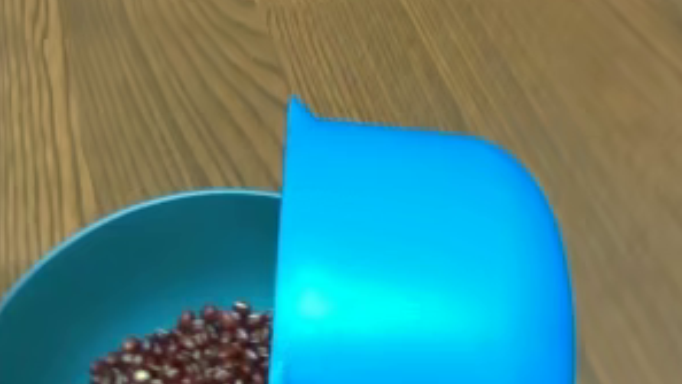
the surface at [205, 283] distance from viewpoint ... 30.0 cm
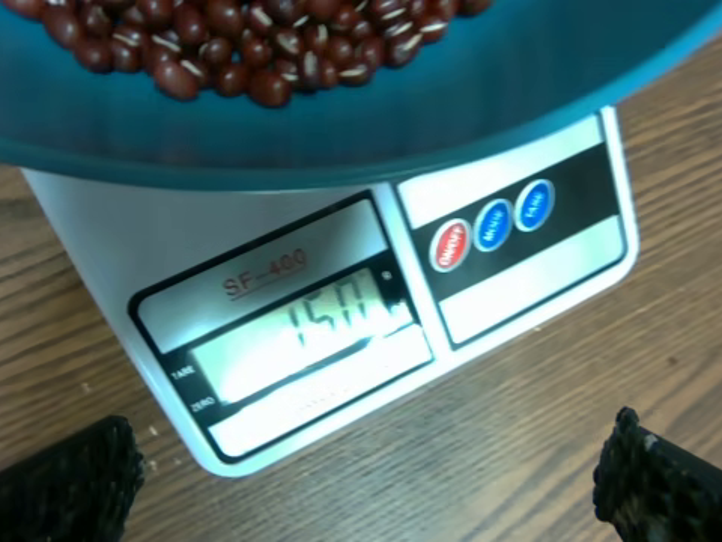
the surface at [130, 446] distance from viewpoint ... 9.4 cm
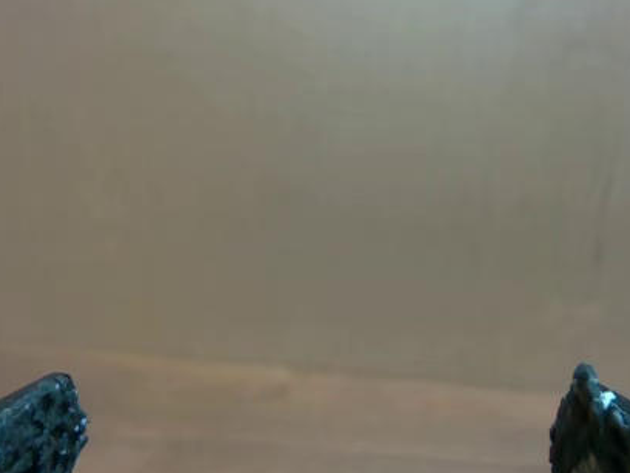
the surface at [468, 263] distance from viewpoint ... 62.5 cm
